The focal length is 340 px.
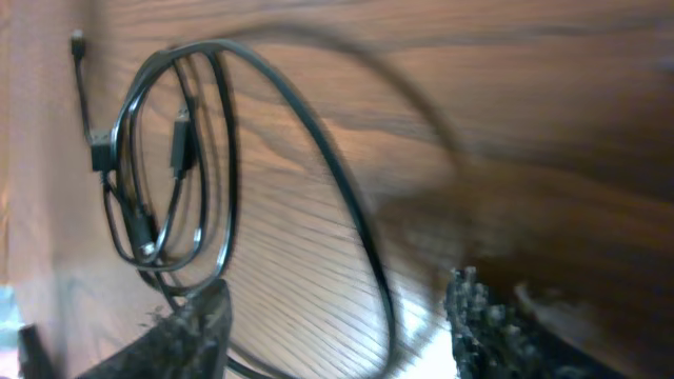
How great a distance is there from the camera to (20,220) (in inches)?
26.20

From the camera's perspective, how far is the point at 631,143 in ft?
0.235

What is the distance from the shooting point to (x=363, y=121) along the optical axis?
0.385 feet

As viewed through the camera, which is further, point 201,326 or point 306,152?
point 306,152

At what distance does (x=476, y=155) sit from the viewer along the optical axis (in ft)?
0.305

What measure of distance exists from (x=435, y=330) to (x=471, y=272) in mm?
22

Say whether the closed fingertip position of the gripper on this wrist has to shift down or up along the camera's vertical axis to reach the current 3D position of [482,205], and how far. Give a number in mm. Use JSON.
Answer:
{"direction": "up", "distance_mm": 30}

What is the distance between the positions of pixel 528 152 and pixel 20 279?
36.75 inches

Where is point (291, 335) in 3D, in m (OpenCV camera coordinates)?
(-0.018, 0.063, 0.145)

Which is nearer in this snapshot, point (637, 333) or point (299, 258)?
point (637, 333)

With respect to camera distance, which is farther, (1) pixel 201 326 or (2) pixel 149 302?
(2) pixel 149 302

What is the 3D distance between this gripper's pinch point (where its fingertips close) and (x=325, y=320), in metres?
0.040

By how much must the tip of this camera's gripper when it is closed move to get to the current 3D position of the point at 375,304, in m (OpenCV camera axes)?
(0.014, 0.005, 0.021)

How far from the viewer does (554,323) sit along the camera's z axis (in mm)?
82

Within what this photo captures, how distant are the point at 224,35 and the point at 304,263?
0.400 feet

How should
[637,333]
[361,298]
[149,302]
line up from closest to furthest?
[637,333] → [361,298] → [149,302]

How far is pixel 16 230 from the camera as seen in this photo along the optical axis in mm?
714

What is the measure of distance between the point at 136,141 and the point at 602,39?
0.905 feet

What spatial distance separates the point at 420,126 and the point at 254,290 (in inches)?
4.30

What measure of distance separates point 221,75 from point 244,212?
2.84 inches

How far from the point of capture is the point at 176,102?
210 millimetres

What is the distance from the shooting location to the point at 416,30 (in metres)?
0.104

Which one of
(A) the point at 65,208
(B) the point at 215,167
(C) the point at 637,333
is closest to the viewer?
(C) the point at 637,333

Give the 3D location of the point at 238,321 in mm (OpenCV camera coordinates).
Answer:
(-48, 67, 171)

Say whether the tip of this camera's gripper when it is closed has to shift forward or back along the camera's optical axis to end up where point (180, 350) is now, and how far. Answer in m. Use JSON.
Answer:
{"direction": "back", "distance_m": 0.026}

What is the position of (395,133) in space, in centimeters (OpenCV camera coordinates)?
(2.0, -1.8, 10.9)

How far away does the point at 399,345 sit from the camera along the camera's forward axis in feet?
0.360
